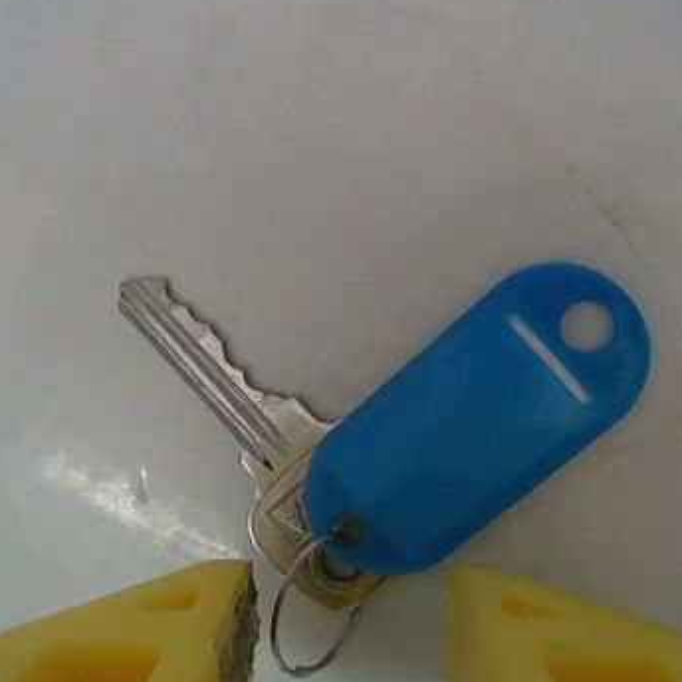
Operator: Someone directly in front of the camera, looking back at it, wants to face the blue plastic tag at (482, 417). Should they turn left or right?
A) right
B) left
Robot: B) left
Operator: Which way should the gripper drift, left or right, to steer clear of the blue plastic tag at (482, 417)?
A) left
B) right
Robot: A) left
